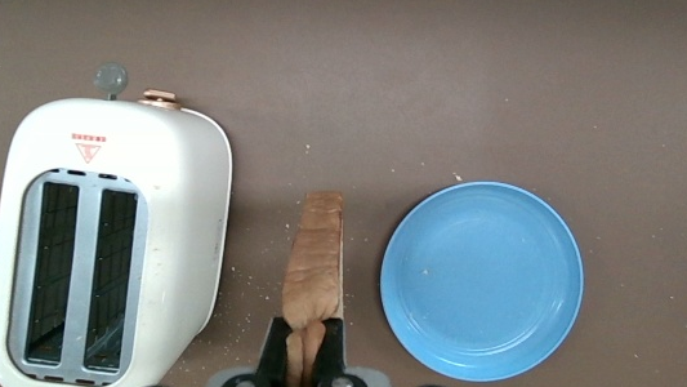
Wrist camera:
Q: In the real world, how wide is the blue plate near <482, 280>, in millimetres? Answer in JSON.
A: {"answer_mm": 198}
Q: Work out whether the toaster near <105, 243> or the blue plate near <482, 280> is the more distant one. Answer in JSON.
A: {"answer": "blue plate"}
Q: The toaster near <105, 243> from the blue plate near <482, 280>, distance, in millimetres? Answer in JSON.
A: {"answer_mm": 353}
